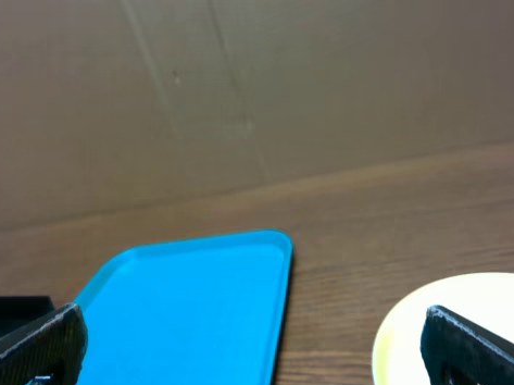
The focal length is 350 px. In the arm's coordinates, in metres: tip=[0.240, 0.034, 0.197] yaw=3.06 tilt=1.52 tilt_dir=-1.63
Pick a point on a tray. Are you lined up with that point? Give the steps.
Tray: at (182, 302)
Going straight down, the gripper lands: below the picture
Gap right in the picture: about -0.154 m
Gap up in the picture: about 0.253 m
Picture right, in the arm's axes = (cos(yaw), sin(yaw)) = (cos(3.06), sin(3.06)) = (-0.997, 0.082)
Picture up, in the arm's axes = (-sin(yaw), cos(yaw)) = (-0.082, -0.997)
Move = gap right * picture right + gap up * picture up = -0.154 * (-0.997, 0.082) + 0.253 * (-0.082, -0.997) = (0.133, -0.265) m
Goal = tip + move = (0.240, 0.034) + (0.133, -0.265) = (0.373, -0.231) m
Distance to move = sqrt(0.133^2 + (-0.265)^2) = 0.297 m
Lined up (within 0.02 m)? 0.297 >= 0.02, so no
